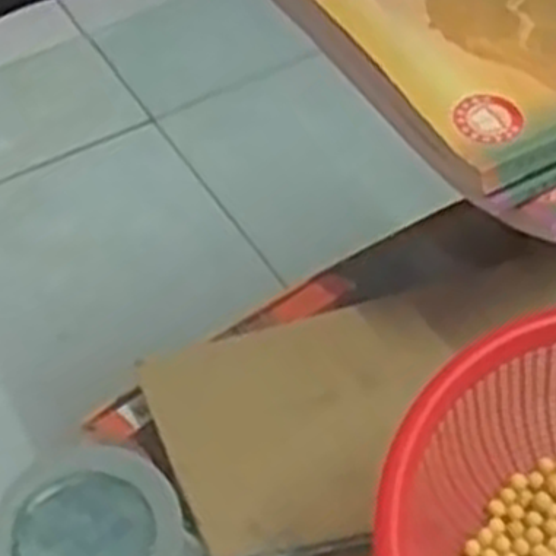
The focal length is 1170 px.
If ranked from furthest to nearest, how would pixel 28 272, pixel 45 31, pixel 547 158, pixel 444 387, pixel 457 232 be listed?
pixel 45 31 > pixel 28 272 > pixel 457 232 > pixel 547 158 > pixel 444 387

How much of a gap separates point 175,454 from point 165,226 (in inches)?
23.70

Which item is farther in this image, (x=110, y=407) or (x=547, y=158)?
(x=110, y=407)

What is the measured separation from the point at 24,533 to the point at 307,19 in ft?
0.82

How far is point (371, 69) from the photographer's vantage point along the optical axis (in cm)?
48.5

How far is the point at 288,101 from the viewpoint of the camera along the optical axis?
45.65 inches

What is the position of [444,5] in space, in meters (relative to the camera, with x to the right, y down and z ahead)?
(0.074, -0.121, 0.512)

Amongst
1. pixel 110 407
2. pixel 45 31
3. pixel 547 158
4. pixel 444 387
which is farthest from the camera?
pixel 45 31

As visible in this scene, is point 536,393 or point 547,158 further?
point 547,158

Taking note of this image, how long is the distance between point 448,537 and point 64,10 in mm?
967

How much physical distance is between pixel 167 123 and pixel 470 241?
1.989 ft

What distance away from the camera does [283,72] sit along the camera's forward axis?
3.729ft

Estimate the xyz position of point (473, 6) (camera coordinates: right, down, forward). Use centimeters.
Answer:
(8.7, -12.1, 51.1)

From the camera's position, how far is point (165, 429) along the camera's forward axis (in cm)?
47.3

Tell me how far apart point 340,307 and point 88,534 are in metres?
0.18

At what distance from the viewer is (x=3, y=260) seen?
101.6cm

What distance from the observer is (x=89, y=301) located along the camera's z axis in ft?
3.38

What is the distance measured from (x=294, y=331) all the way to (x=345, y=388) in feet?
0.12

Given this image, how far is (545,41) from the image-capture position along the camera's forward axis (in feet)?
1.64

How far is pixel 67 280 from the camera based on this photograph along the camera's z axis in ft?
3.36

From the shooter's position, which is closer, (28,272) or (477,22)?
(477,22)

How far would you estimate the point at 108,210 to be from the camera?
1.07 m

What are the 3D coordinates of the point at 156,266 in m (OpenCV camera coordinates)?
(-0.104, -0.011, 1.030)
